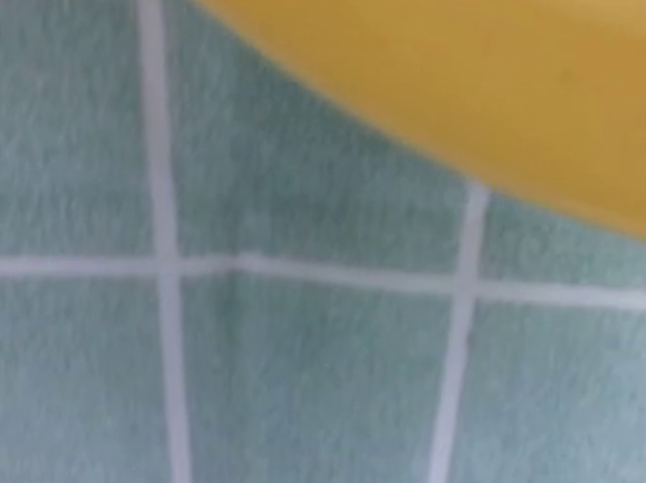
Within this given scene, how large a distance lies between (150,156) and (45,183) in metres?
0.02

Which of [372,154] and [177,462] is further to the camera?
[177,462]

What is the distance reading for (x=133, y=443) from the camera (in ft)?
0.71

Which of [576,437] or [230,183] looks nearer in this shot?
[230,183]

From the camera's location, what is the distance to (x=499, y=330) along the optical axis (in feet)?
0.64

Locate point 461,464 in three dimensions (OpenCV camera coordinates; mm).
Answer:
(26, 42, 215)

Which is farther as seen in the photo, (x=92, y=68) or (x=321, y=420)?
(x=321, y=420)

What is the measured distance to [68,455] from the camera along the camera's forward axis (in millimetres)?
219

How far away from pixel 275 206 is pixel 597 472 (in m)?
0.08

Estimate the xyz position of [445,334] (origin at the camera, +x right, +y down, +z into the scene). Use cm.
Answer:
(2.1, 1.6, 19.5)

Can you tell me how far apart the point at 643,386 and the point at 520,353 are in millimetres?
23

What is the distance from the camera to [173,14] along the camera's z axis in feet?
0.53

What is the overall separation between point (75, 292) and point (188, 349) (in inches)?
0.84

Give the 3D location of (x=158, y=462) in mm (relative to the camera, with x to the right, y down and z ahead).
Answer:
(-31, 42, 219)

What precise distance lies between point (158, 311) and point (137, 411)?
2.5 cm

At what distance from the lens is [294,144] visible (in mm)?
174

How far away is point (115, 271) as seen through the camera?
19.1 centimetres

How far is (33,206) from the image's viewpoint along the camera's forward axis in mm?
184

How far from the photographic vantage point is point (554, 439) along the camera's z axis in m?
0.21

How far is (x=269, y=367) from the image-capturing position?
0.662 feet

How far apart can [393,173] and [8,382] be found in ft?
0.27
